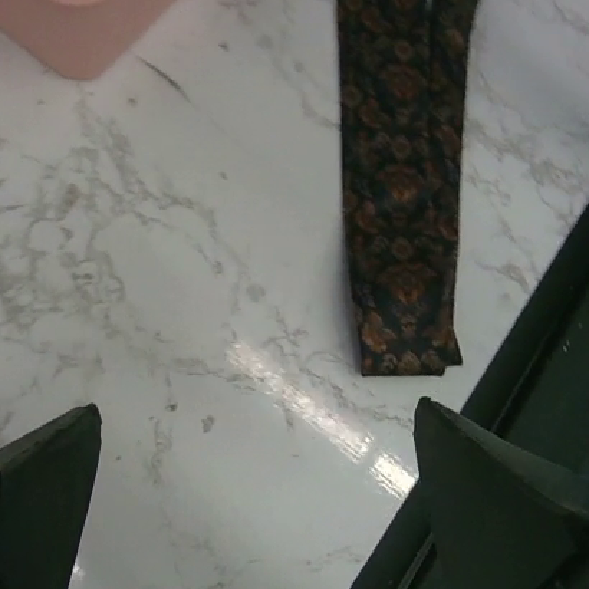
- The fabric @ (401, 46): left or right of the hand?
= right
- Along the gripper's forward direction, how far do the fingertips have left to the fabric? In cm, please.
= 38.0
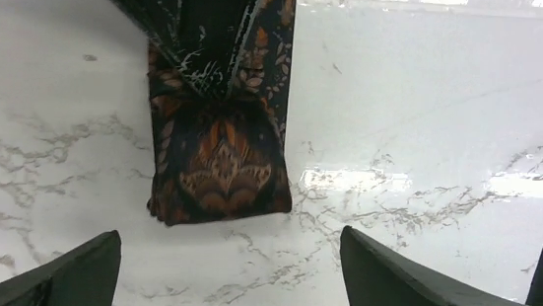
- Along the gripper's forward direction, how far do the fingertips have left to the fabric @ (220, 148)? In cm, please.
= 2.0
